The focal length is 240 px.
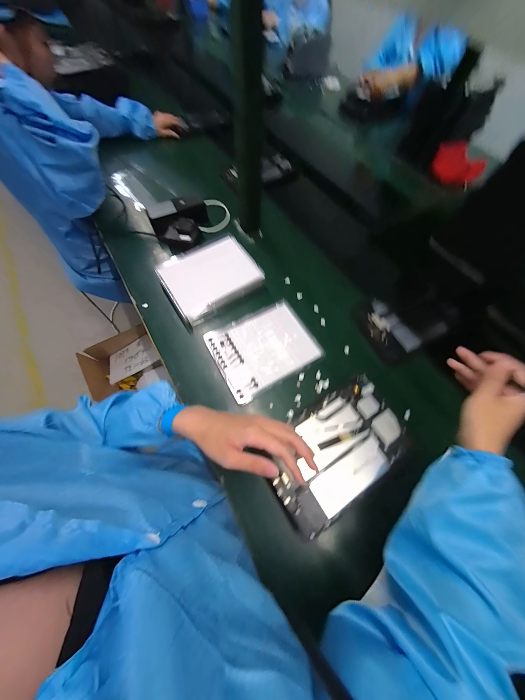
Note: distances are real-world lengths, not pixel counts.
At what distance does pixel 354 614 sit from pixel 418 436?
35.7 cm

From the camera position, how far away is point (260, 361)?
0.499 meters

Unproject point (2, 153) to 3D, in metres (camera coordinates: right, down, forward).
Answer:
(-0.665, -0.502, 0.603)

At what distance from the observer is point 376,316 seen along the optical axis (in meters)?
0.548

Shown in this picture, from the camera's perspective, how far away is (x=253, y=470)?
28.0 centimetres

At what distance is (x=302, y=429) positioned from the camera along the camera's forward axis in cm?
40.2

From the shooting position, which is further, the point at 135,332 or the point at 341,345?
the point at 135,332

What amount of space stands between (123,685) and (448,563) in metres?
0.317

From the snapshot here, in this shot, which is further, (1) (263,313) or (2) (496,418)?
(1) (263,313)

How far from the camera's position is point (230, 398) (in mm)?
463

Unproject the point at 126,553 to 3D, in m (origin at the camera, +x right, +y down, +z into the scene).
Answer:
(-0.113, 0.169, 0.195)

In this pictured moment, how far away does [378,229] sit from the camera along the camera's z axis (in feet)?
2.466

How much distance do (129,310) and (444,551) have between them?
4.843 ft

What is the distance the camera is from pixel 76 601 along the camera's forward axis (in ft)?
0.524

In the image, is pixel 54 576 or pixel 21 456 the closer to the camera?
pixel 54 576

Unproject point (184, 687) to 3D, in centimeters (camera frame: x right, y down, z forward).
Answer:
(-4.6, 20.1, 14.0)

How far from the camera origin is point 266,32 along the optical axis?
1341 mm

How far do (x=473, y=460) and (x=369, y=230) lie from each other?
2.331 feet

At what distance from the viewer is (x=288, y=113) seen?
4.143 ft

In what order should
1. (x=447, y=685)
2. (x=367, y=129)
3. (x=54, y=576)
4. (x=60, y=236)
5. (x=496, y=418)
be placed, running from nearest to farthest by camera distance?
(x=54, y=576) → (x=447, y=685) → (x=496, y=418) → (x=60, y=236) → (x=367, y=129)

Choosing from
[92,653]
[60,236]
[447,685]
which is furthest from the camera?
[60,236]

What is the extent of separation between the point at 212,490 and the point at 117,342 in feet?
2.616

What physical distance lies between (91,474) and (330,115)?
1487 mm
